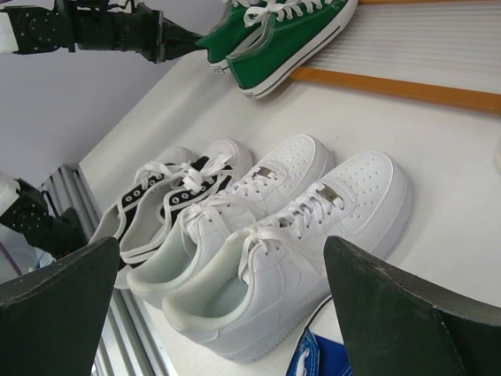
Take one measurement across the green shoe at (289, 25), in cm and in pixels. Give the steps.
Actual size ≈ 10.1 cm
Endpoints: (271, 4), (313, 54)
Apparent size = sqrt((313 - 271)^2 + (54 - 4)^2) = 65 px
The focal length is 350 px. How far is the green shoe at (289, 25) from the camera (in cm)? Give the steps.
Depth = focal length * actual size / apparent size = 350 * 10.1 / 65 = 54.4 cm
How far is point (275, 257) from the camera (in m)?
0.306
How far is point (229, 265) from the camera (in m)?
0.350
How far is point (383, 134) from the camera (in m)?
0.430
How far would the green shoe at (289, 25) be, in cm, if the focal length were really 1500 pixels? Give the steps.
Depth = focal length * actual size / apparent size = 1500 * 10.1 / 65 = 233.1 cm
